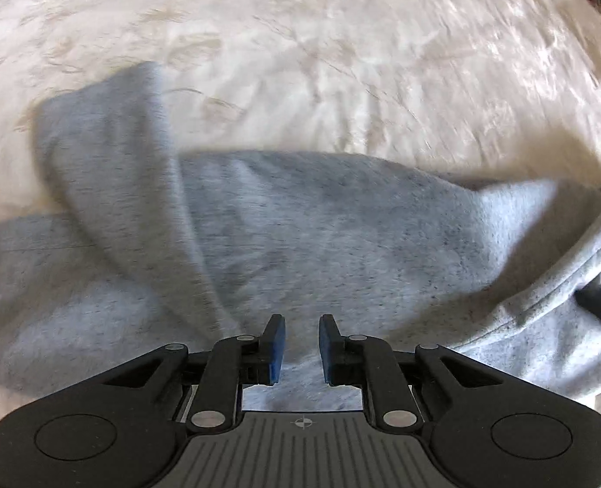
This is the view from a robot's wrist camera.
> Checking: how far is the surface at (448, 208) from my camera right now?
Approximately 26.9 cm.
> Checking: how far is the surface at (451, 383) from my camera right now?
Approximately 7.0 cm.
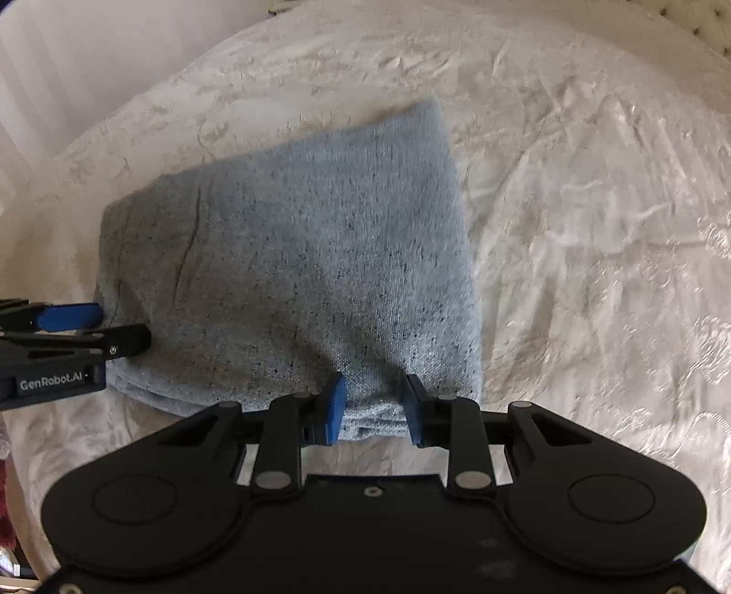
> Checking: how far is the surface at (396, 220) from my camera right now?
Approximately 19.0 cm.
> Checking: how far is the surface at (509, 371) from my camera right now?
Approximately 19.6 cm.
